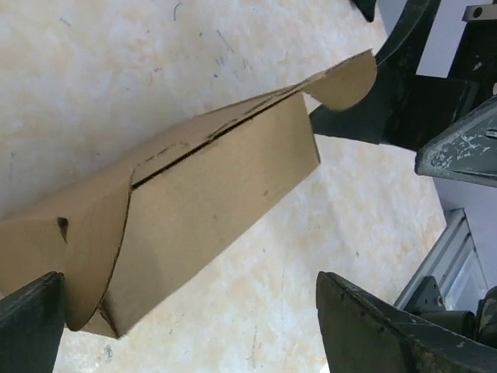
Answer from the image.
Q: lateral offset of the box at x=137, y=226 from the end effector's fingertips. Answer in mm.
left: 19 mm
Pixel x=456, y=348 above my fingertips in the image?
no
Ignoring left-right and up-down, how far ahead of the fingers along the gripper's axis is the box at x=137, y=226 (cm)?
1.8 cm
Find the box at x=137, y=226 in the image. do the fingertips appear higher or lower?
lower
